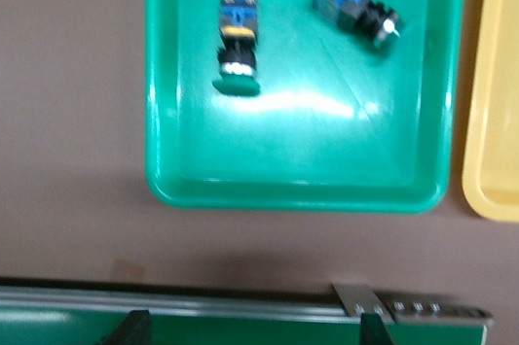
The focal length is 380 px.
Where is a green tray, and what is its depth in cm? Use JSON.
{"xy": [165, 98], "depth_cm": 30.8}
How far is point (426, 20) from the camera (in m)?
0.322
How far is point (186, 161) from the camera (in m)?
0.329
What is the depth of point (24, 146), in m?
0.323
